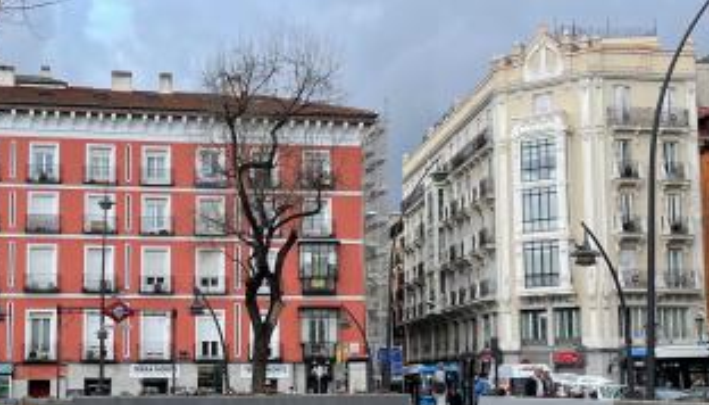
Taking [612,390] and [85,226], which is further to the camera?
[85,226]

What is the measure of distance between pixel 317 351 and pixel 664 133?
25334 mm

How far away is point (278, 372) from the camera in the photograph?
62.9m

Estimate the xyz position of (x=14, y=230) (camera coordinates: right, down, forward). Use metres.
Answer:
(-19.96, 1.64, 61.65)

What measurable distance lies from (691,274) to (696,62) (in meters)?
17.1

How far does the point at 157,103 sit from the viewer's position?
65.7m

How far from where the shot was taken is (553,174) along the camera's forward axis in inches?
2702

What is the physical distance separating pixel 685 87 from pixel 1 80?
43106 millimetres

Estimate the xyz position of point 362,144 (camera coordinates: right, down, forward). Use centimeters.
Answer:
(43, -358, 6766)

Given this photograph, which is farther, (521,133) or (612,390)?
(521,133)

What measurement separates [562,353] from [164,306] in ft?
78.7

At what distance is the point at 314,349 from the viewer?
64.3 m

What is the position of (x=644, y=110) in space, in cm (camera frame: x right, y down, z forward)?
(1758, -557, 6868)

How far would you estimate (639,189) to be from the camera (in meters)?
68.1

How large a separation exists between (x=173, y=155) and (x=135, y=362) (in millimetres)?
12900

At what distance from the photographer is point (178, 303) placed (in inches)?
2469

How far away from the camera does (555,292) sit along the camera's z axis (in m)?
67.0

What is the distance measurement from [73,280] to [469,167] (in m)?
30.4

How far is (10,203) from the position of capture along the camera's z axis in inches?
2438

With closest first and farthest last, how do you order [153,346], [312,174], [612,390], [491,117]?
1. [612,390]
2. [312,174]
3. [153,346]
4. [491,117]

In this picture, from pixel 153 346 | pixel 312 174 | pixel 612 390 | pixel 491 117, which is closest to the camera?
pixel 612 390

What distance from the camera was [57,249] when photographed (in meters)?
62.2

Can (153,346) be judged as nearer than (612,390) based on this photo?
No
